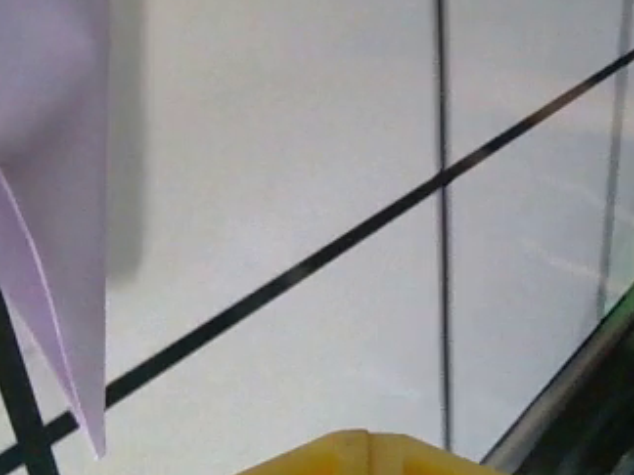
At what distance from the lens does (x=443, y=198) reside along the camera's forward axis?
0.175 metres

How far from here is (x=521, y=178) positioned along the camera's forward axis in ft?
0.667

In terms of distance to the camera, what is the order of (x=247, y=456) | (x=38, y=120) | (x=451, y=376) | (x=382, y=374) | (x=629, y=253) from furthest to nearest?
1. (x=629, y=253)
2. (x=451, y=376)
3. (x=382, y=374)
4. (x=247, y=456)
5. (x=38, y=120)

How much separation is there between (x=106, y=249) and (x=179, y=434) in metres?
0.039

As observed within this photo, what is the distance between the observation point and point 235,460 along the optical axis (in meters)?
0.145

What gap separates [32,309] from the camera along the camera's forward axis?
10.4 cm

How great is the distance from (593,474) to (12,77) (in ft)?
0.864

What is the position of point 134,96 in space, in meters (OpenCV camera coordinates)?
(-0.025, -0.019, 0.106)

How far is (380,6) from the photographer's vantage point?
14.0 cm

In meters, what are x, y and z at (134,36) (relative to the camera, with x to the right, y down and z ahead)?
(-0.024, -0.027, 0.103)

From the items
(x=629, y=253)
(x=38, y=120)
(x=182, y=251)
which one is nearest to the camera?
(x=38, y=120)

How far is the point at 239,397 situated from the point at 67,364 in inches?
1.53

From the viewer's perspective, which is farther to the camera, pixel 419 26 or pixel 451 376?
pixel 451 376

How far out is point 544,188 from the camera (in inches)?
8.51

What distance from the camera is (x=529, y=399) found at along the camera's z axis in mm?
250

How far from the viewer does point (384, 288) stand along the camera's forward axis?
0.167m

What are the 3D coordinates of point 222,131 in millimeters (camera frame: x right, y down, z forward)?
(-15, -16, 120)

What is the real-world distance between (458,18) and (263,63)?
0.057 meters

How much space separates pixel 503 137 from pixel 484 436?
9.3 cm

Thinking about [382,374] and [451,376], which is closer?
[382,374]

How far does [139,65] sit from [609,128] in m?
0.181

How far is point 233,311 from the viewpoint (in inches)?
5.25
